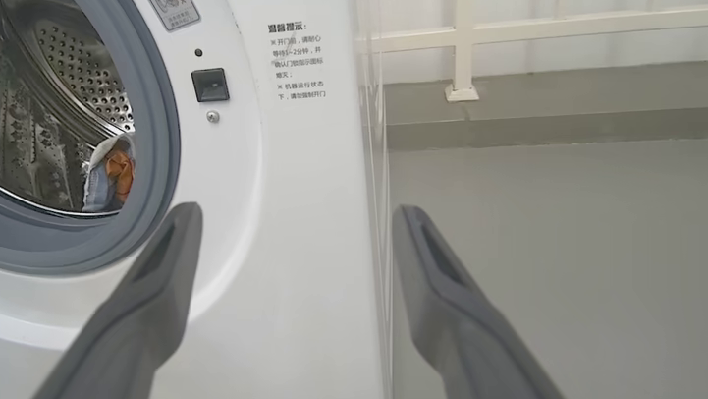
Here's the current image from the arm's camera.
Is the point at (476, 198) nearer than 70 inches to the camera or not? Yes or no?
Yes
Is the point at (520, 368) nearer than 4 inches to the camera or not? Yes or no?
Yes
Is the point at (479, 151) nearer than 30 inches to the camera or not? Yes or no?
No
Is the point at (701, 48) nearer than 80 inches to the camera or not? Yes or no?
Yes
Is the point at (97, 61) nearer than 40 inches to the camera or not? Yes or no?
Yes
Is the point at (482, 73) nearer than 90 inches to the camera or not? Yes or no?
Yes
